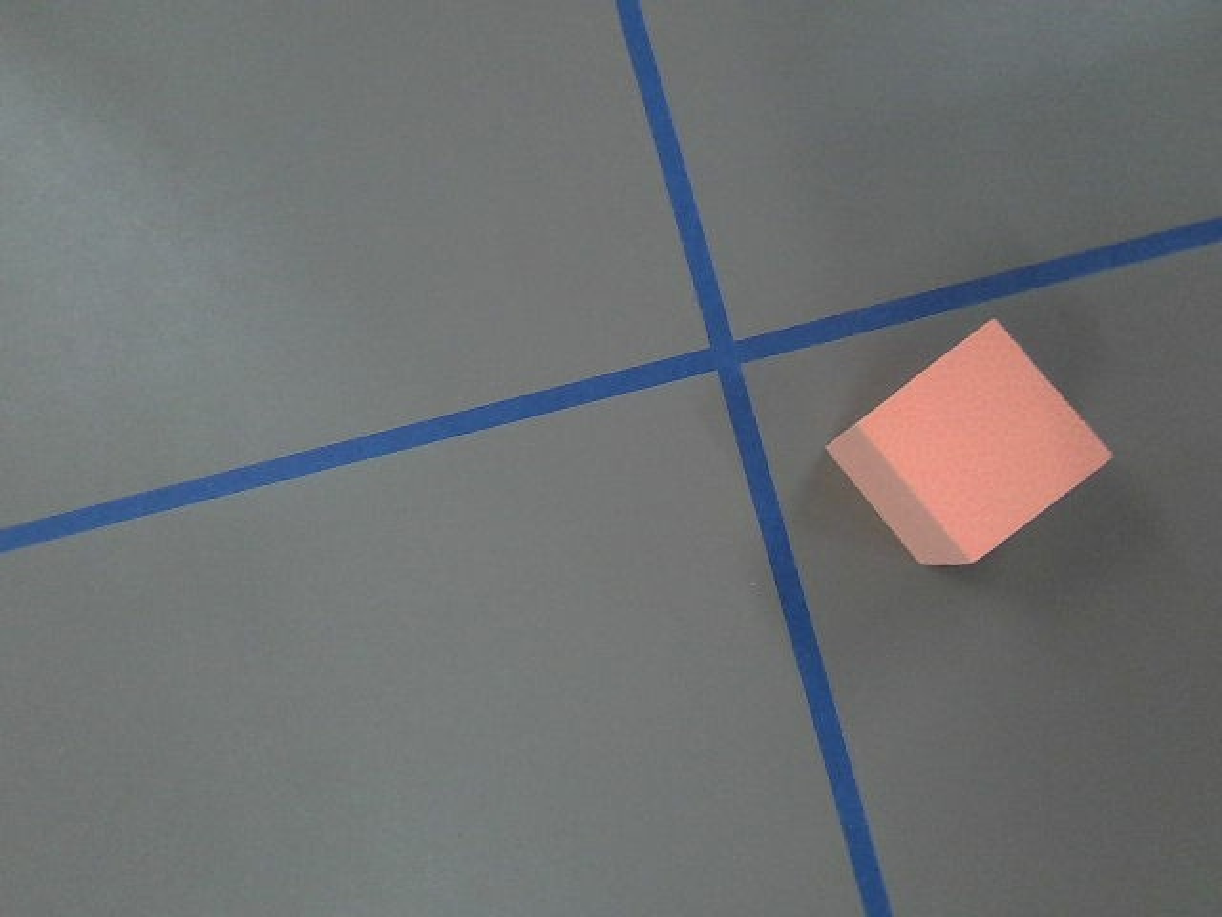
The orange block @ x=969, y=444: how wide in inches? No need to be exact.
3 in
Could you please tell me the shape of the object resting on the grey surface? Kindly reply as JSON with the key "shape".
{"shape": "cube"}
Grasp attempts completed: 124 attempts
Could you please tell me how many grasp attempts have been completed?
124 grasp attempts have been completed.
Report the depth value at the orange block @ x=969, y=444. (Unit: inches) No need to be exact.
12 in
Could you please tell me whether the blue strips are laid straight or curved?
The blue strips are laid straight.
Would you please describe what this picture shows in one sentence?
A salmon-pink block sits on a grey surface marked with two crossing strips of blue tape.
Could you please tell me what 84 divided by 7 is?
84 divided by 7 is 12.
